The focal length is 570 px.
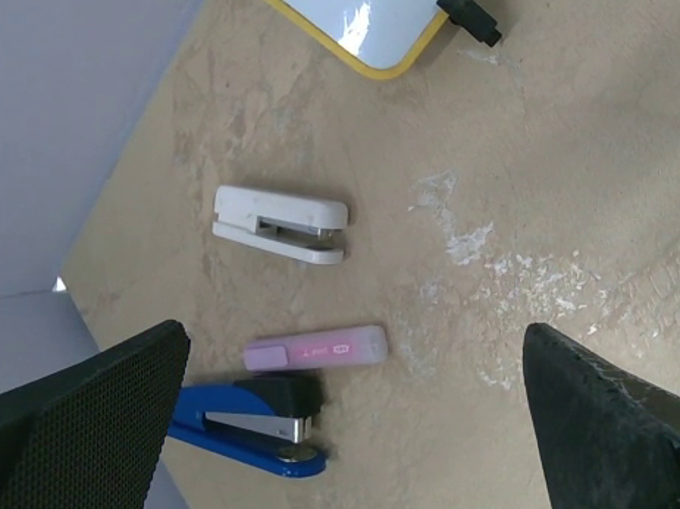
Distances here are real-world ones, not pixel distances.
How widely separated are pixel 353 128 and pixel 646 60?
176 millimetres

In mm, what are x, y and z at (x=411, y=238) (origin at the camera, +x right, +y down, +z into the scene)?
(45, -10, 349)

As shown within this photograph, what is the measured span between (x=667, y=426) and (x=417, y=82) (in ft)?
0.950

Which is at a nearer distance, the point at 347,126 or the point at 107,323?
the point at 347,126

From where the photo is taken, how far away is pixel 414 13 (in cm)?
29.8

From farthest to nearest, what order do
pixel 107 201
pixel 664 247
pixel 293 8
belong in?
pixel 107 201, pixel 293 8, pixel 664 247

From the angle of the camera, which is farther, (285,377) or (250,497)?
(250,497)

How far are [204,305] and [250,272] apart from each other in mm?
61

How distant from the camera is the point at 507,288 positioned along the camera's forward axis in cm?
31.5

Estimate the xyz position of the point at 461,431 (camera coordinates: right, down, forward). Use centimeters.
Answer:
(7.3, 10.7, 34.0)

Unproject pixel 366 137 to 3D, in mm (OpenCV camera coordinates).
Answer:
(17, -75, 363)

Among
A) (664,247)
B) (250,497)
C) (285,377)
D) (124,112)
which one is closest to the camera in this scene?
(664,247)

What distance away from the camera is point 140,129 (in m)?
0.502

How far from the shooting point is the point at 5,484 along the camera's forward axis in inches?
3.15

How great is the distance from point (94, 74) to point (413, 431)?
1.159 feet

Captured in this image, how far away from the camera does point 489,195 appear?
31.7 cm

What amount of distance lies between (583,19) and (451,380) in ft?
0.700

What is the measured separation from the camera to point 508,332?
31.7cm

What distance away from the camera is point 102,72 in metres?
0.450

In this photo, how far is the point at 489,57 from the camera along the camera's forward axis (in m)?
0.309

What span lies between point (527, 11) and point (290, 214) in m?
0.185

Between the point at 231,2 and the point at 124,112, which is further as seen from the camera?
the point at 124,112

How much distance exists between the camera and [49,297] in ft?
2.017
